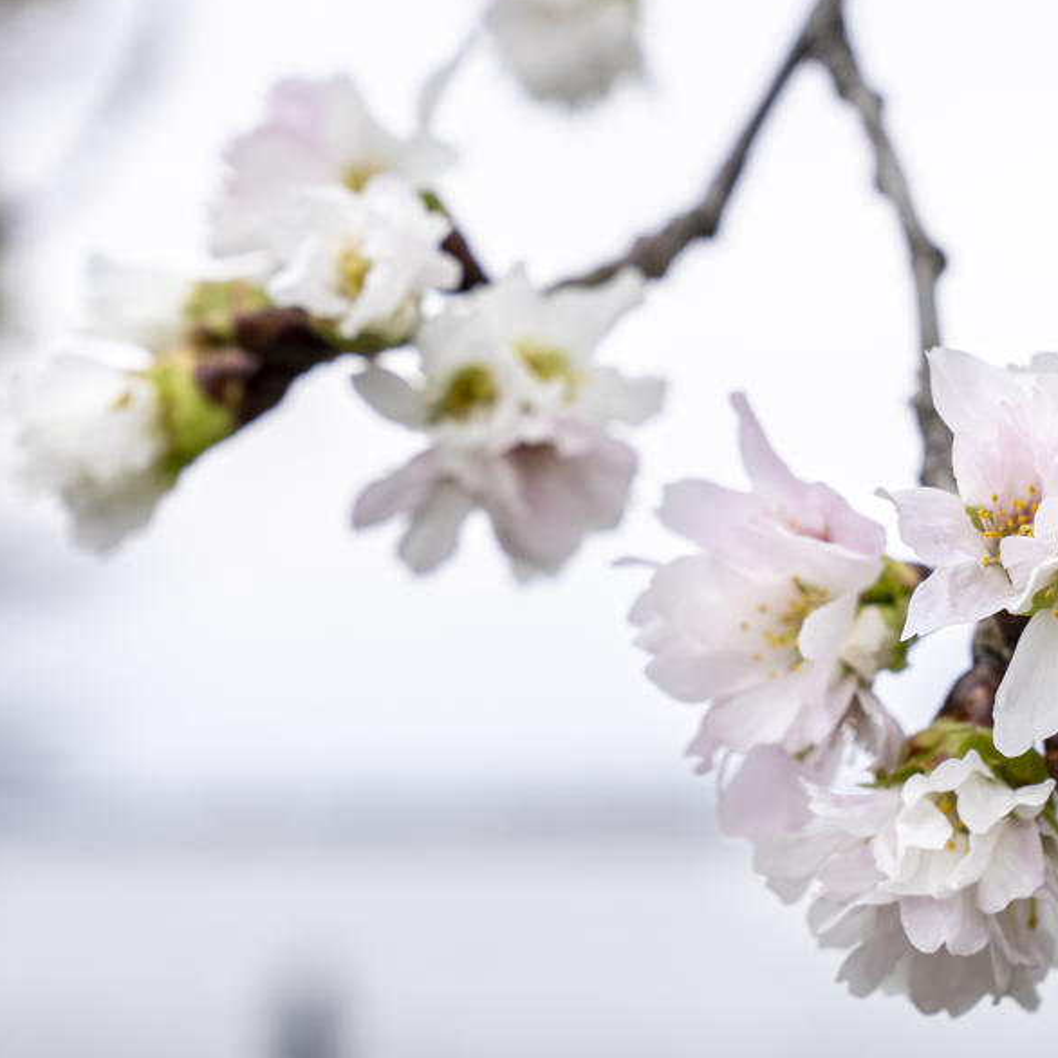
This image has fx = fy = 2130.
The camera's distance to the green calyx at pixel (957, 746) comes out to 18.5 cm.
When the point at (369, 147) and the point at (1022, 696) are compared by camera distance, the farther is the point at (369, 147).
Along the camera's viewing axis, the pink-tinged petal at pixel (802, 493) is 19.7 cm out.
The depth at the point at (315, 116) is 23.7 cm.
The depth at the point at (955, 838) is 18.2 cm.
